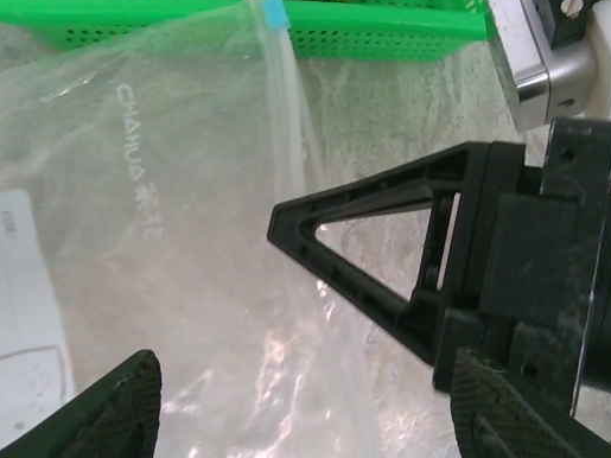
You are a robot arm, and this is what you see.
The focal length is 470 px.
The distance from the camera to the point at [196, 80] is 30.9 centimetres.
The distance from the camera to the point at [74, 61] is 29.2 centimetres.
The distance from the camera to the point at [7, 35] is 28.5 centimetres.
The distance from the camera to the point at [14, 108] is 27.9 centimetres.
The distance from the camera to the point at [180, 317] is 28.2 centimetres.
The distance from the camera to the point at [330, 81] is 33.2 centimetres.
